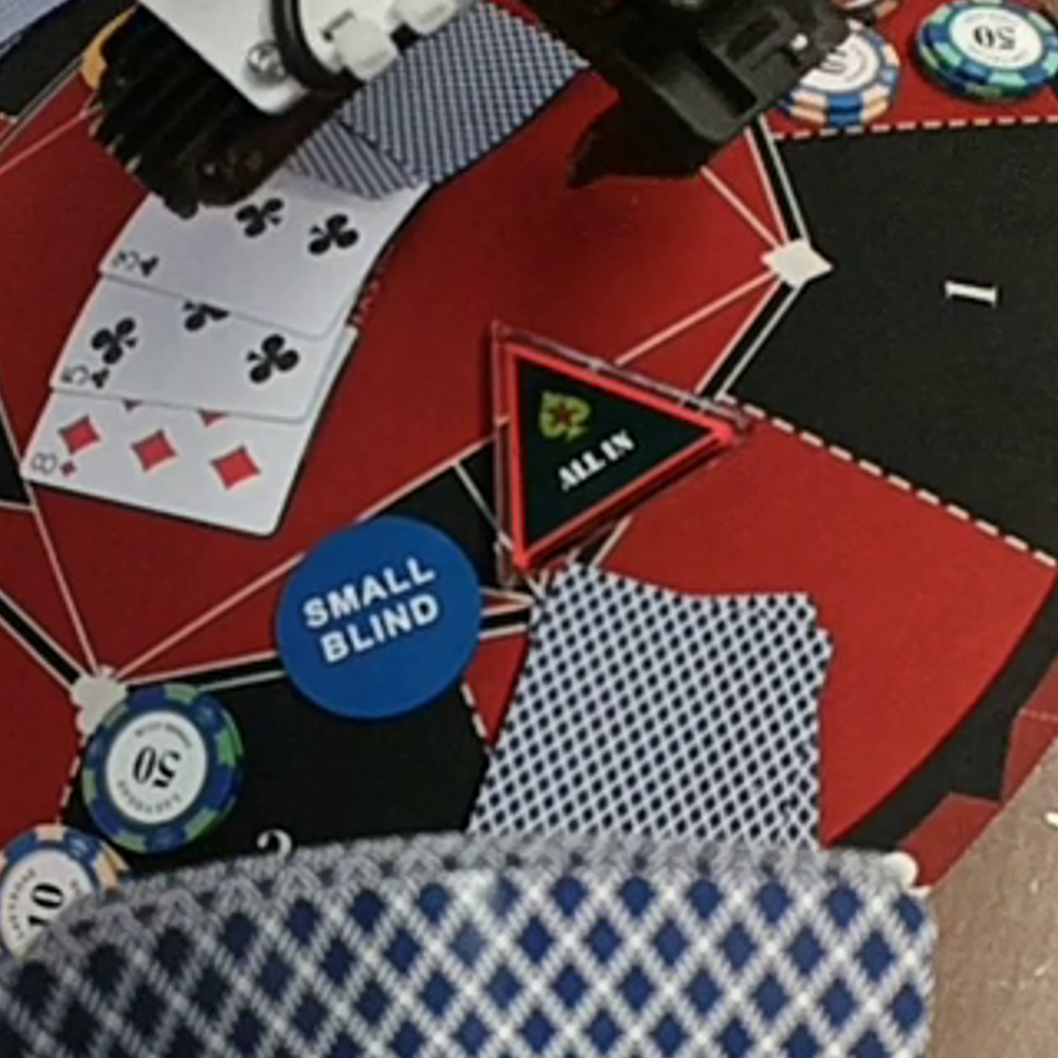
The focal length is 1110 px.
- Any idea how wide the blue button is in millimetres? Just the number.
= 48
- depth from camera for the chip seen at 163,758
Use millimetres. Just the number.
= 247
